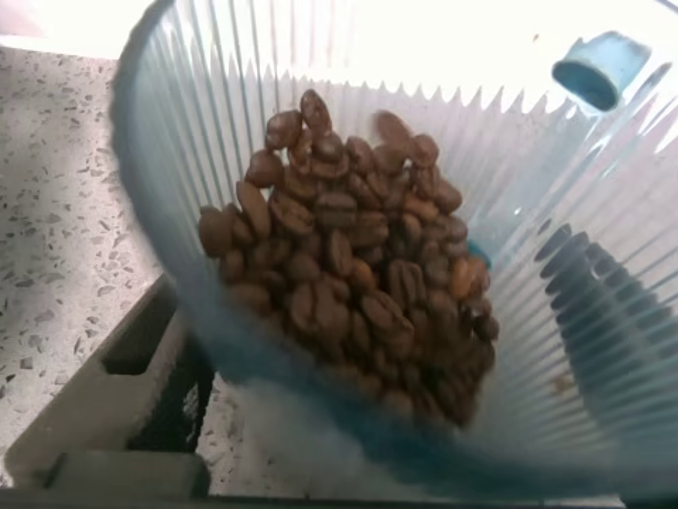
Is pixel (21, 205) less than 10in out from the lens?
Yep.

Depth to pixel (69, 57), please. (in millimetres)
Looks like 204mm.

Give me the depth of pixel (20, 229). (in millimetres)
It's about 158mm away.

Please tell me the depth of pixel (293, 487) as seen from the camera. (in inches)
Looks like 4.9in.

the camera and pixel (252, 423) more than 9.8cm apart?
Yep.

